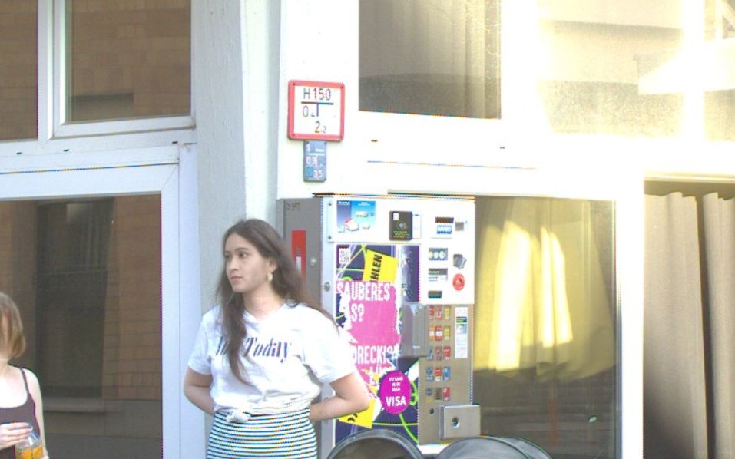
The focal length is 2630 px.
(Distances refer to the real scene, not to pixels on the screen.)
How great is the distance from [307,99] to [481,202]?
38.4 inches

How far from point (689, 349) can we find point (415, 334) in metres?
2.06

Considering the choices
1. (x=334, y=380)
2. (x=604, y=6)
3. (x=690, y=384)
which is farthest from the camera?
(x=604, y=6)

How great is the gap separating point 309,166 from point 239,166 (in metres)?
0.27

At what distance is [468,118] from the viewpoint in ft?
31.9

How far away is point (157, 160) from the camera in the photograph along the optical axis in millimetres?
9593

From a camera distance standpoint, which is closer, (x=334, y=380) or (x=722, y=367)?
(x=334, y=380)

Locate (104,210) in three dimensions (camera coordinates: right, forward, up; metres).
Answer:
(-0.97, 9.72, 0.07)

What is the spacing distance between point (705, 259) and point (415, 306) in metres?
2.18

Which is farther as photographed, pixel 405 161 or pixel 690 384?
pixel 690 384

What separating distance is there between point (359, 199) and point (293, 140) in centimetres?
35

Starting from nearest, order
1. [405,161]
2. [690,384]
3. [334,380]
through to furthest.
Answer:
1. [334,380]
2. [405,161]
3. [690,384]

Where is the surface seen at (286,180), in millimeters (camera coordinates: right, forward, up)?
(-276, 8989, 165)

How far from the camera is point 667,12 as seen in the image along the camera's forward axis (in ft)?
92.7

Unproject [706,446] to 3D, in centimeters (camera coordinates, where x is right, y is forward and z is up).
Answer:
(138, 1068, -88)

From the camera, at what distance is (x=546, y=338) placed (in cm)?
1377

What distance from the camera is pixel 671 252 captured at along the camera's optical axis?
10.7m

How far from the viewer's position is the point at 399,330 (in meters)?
8.82

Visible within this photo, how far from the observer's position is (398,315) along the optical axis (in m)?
8.85

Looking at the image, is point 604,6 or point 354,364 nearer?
point 354,364

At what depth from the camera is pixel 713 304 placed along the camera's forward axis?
10.8 metres

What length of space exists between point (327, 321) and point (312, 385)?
0.21 meters

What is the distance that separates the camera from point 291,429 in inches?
330
